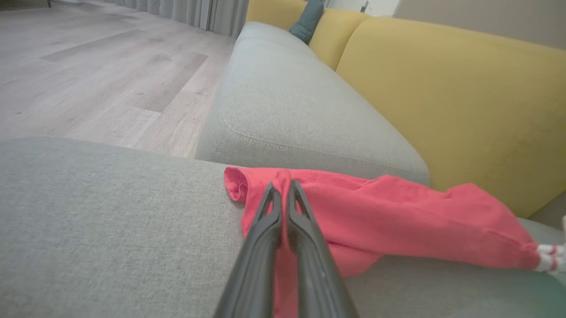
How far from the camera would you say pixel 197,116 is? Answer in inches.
Approximately 41.3 in
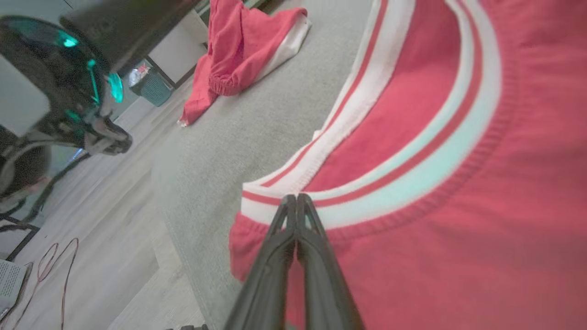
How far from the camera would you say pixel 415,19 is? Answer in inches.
Approximately 4.3 in
